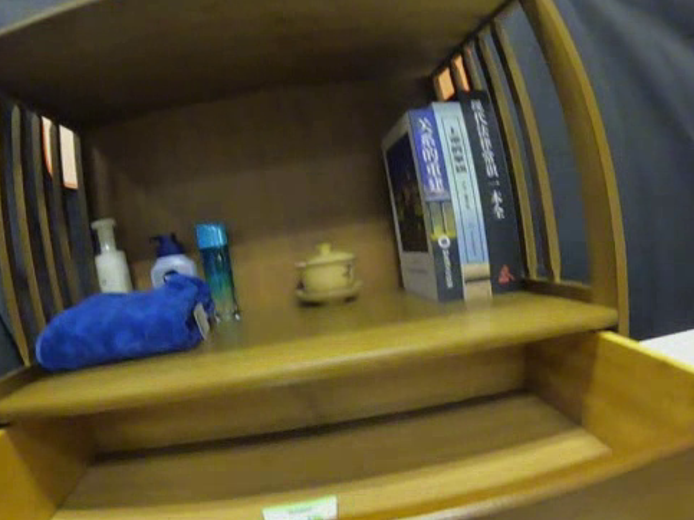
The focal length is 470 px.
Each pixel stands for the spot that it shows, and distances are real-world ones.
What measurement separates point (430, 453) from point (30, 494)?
367mm

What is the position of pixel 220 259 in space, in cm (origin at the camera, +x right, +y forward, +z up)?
(-17.2, 63.5, 0.5)

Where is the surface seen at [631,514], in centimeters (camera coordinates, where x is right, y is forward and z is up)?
(13.0, 14.9, -11.7)

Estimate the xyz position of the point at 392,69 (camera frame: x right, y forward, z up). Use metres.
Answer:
(0.074, 0.688, 0.351)

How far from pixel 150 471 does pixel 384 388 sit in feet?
0.88

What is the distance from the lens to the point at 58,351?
0.41m

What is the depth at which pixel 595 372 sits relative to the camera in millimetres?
368

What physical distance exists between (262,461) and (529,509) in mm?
322

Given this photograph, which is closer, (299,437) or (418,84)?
(299,437)

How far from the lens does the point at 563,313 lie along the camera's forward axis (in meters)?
0.38

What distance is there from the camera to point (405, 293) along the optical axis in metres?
0.63

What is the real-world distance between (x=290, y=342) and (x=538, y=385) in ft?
0.92

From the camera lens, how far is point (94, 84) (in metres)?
0.52

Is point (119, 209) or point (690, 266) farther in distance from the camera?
point (690, 266)

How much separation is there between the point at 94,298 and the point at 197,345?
193 millimetres

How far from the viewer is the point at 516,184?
522 mm

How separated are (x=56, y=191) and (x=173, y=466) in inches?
17.34

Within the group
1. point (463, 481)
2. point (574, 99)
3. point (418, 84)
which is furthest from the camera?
point (418, 84)

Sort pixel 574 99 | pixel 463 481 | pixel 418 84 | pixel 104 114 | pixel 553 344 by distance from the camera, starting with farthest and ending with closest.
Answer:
pixel 418 84 > pixel 104 114 > pixel 553 344 > pixel 574 99 > pixel 463 481

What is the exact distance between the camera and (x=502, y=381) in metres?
0.51

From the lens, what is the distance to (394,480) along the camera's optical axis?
34.1 centimetres

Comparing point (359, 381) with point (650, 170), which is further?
point (650, 170)

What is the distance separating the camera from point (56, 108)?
0.55 m
